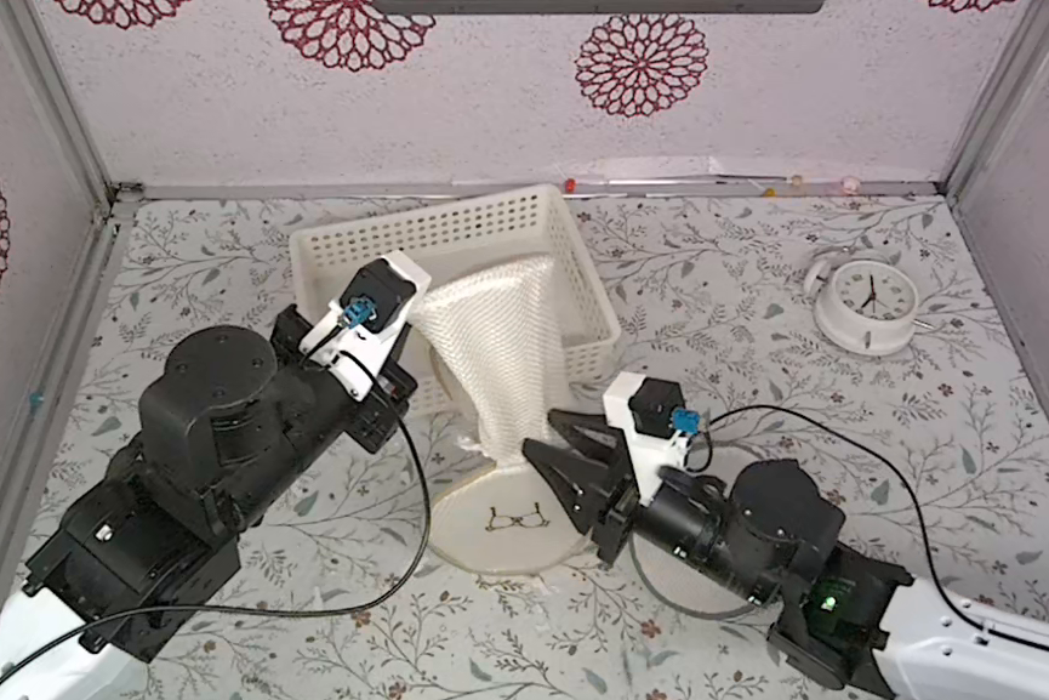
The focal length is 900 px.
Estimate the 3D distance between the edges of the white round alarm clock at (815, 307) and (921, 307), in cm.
11.6
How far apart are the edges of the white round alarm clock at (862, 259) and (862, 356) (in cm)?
12.1
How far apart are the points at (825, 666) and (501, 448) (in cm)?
26.4
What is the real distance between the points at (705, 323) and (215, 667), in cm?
65.8
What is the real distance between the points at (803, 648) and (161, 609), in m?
0.401
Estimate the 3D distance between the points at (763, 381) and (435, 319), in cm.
57.7
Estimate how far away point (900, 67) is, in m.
1.148
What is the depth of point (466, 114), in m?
1.200
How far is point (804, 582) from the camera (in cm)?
58.6
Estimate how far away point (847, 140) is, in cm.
124.0
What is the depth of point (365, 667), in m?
0.845
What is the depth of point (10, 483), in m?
1.010
